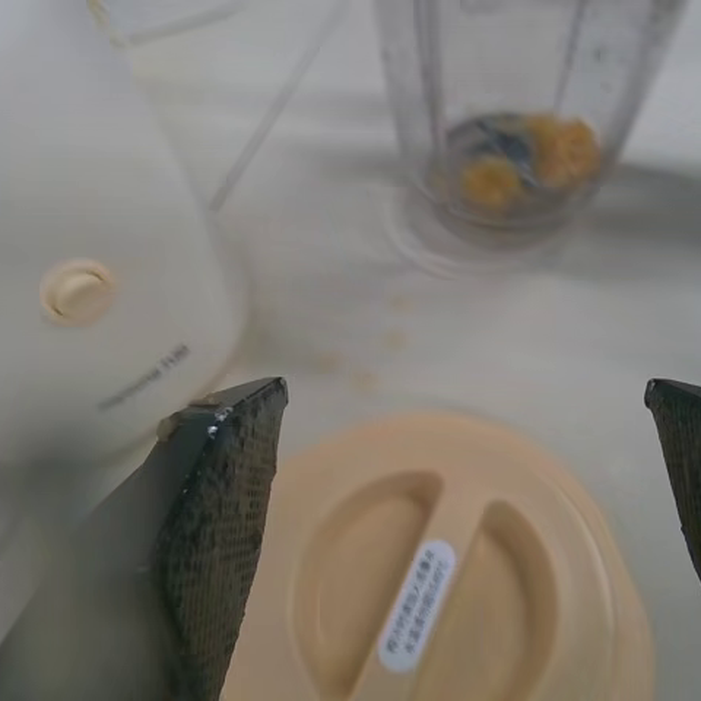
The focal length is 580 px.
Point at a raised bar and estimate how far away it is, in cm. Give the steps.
Position in the image: (430, 586)
Edges: (400, 589), (442, 606)
Span in the image = sqrt((442 - 400)**2 + (606 - 589)**2) = 45 px
Actual span ~ 1.4 cm
Depth = focal length * actual span / span in the image = 580 * 1.4 / 45 = 18.0 cm
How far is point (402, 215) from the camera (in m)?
0.31
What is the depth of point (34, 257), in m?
0.17
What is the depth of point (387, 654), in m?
0.17
